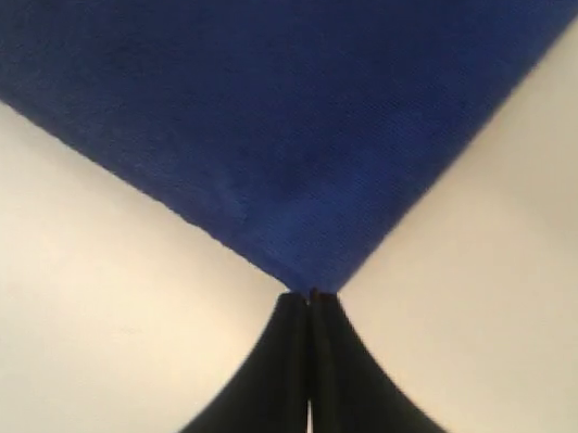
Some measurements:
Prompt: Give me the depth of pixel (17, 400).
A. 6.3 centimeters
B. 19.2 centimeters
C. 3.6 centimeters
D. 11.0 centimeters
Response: B

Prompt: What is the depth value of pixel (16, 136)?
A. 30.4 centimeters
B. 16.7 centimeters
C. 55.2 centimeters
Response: B

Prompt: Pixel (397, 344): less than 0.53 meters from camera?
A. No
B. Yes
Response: B

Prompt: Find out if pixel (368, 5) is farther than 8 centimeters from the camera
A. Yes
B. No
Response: A

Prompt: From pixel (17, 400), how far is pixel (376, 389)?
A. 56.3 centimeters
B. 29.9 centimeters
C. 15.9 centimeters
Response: C

